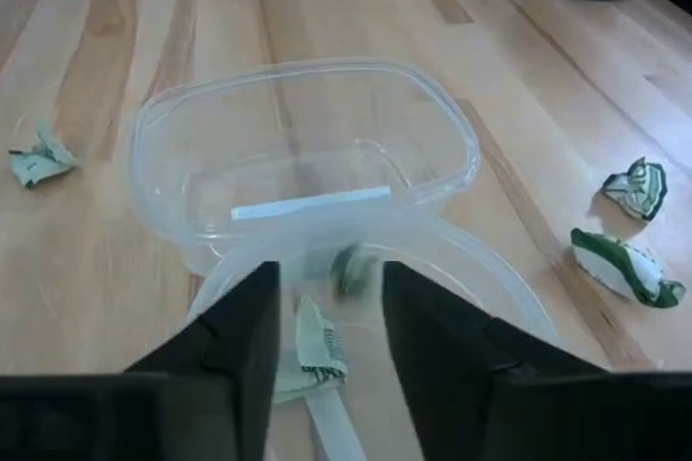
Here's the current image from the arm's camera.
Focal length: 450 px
**Question:** For the paper located at <46, 161>, what's the left/right correction for the gripper?
**Answer:** 14.4 cm left.

**Question:** how far forward must the claw go to be level with the paper located at <46, 161>
**Answer:** Roughly 13.4 cm.

